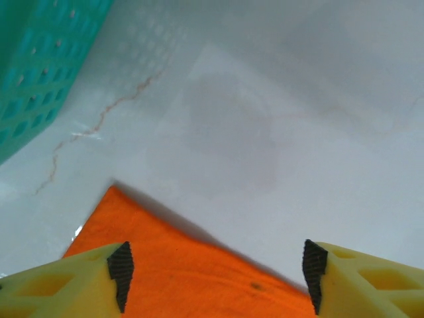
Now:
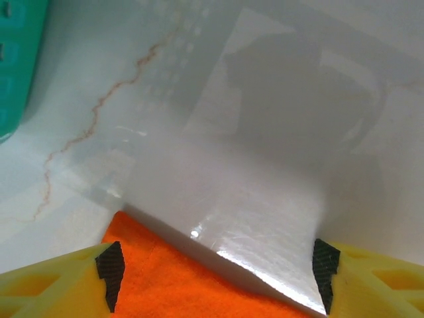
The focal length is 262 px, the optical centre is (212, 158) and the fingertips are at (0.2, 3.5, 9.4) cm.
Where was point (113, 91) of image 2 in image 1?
[117, 103]
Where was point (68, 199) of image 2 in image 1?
[69, 177]
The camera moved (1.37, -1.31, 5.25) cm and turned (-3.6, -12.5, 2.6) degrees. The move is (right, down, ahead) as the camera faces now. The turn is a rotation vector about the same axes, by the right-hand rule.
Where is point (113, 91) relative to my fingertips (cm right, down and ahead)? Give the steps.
In image 1: (117, 103)
Lens distortion: small
Corrected for the turn = (117, 103) rotated by (3.6, 12.5, -2.6) degrees = (174, 92)
Parallax in x = 174 − 113 = 61 px
Pixels from centre = 174 − 212 = -38 px
Depth = (focal length × move right − pixels from centre × move ahead) ÷ parallax = (262 × 1.37 − (-38) × 5.25) ÷ 61 = (358.94 − (-199.5)) ÷ 61 = 558.44 ÷ 61 = 9.2 cm
Right of the camera = (x − centre x) × depth ÷ focal length = (113 − 212) × 9.2 ÷ 262 = -3.5 cm
Down from the camera = (y − centre y) × depth ÷ focal length = (91 − 158) × 9.2 ÷ 262 = -2.4 cm
Offset = (right, down, depth) − fingertips = (-3.5, -2.4, 9.2) − (0.2, 3.5, 9.4) = (-3.7, -5.9, -0.2) cm
Would closing now pinch that exact spot? no
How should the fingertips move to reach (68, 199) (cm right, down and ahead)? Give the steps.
In image 1: (69, 177)
Lens distortion: small
Corrected for the turn = (69, 177) rotated by (3.6, 12.5, -2.6) degrees = (137, 164)
Parallax in x = 137 − 68 = 69 px
Pixels from centre = 137 − 212 = -75 px
Depth = (focal length × move right − pixels from centre × move ahead) ÷ parallax = (262 × 1.37 − (-75) × 5.25) ÷ 69 = (358.94 − (-393.75)) ÷ 69 = 752.69 ÷ 69 = 10.9 cm
Right of the camera = (x − centre x) × depth ÷ focal length = (68 − 212) × 10.9 ÷ 262 = -6.0 cm
Down from the camera = (y − centre y) × depth ÷ focal length = (199 − 158) × 10.9 ÷ 262 = 1.7 cm
Offset = (right, down, depth) − fingertips = (-6.0, 1.7, 10.9) − (0.2, 3.5, 9.4) = (-6.2, -1.8, 1.5) cm
Would closing now pinch that exact spot? no
